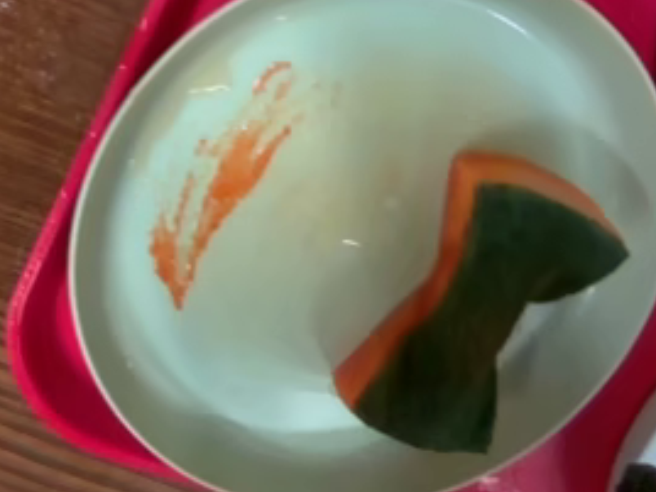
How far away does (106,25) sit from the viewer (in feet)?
0.699

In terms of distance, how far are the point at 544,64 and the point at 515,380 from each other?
0.111m

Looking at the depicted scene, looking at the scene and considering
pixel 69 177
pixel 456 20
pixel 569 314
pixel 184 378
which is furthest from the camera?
pixel 569 314

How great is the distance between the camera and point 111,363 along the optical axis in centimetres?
24.3

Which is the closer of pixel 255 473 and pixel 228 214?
pixel 228 214

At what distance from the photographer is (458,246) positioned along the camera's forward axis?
0.797 ft

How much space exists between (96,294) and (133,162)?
43 millimetres

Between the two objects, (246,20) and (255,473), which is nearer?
(246,20)

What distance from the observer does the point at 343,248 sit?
258mm

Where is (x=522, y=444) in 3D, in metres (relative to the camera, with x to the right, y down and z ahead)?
(0.065, 0.068, 0.286)

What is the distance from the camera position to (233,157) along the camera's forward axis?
0.773 feet

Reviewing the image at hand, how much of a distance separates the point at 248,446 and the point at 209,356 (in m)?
0.037

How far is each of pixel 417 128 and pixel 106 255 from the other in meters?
0.102

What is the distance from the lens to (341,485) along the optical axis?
28.1 centimetres

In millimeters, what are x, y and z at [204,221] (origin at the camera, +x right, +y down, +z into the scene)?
(-38, -8, 243)

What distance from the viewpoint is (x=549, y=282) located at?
240mm

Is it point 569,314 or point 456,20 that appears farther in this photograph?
point 569,314

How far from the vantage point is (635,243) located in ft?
0.873

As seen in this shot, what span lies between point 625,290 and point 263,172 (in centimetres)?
12.5

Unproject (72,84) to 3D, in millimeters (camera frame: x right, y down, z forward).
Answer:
(-73, -46, 217)

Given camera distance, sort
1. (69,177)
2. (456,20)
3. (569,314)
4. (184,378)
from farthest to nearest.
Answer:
(569,314) > (184,378) > (456,20) > (69,177)

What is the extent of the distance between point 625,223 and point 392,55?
0.095 meters

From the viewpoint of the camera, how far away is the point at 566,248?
0.236 meters
